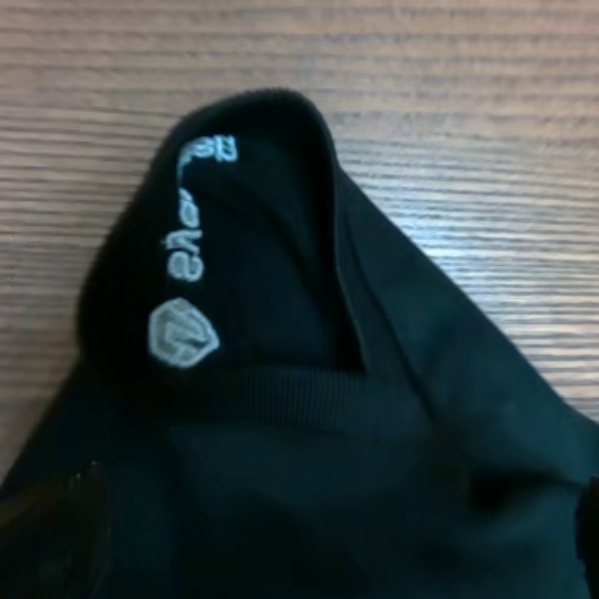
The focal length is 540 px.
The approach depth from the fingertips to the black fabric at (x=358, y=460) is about 2 inches.
